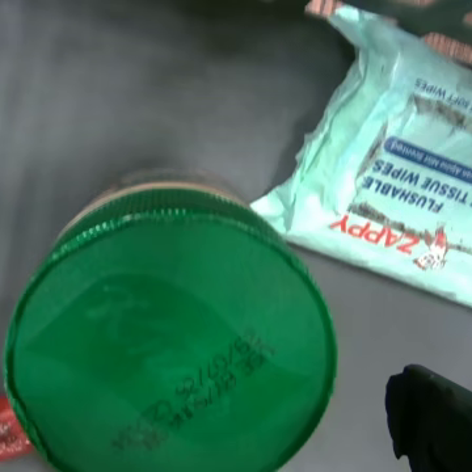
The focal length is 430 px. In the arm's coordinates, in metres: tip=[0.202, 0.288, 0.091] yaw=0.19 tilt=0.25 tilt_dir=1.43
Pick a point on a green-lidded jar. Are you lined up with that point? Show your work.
Green-lidded jar: pixel (172, 346)
Where the gripper would land: (191, 387)
Offset right in the picture ≈ -0.005 m
Offset up in the picture ≈ 0.018 m
Picture right, in the arm's axes = (cos(yaw), sin(yaw)) = (cos(0.19), sin(0.19)) = (0.982, 0.189)
Picture up, in the arm's axes = (-sin(yaw), cos(yaw)) = (-0.189, 0.982)
Move = offset right × picture right + offset up × picture up = -0.005 × (0.982, 0.189) + 0.018 × (-0.189, 0.982) = (-0.008, 0.017) m
Target = tip + move = (0.202, 0.288) + (-0.008, 0.017) = (0.194, 0.305) m
Distance to move = √((-0.008)² + 0.017²) = 0.019 m
Lined up (within 0.02 m)? 0.019 < 0.02, so yes
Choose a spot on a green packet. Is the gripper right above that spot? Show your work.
Green packet: pixel (446, 189)
Where the gripper would land: (191, 387)
Offset right in the picture ≈ 0.084 m
Offset up in the picture ≈ 0.039 m
Picture right, in the arm's axes = (cos(yaw), sin(yaw)) = (cos(0.19), sin(0.19)) = (0.982, 0.189)
Picture up, in the arm's axes = (-sin(yaw), cos(yaw)) = (-0.189, 0.982)
Move = offset right × picture right + offset up × picture up = 0.084 × (0.982, 0.189) + 0.039 × (-0.189, 0.982) = (0.075, 0.054) m
Target = tip + move = (0.202, 0.288) + (0.075, 0.054) = (0.277, 0.342) m
Distance to move = √(0.075² + 0.054²) = 0.092 m
Lined up (within 0.02 m)? 0.092 ≥ 0.02, so no
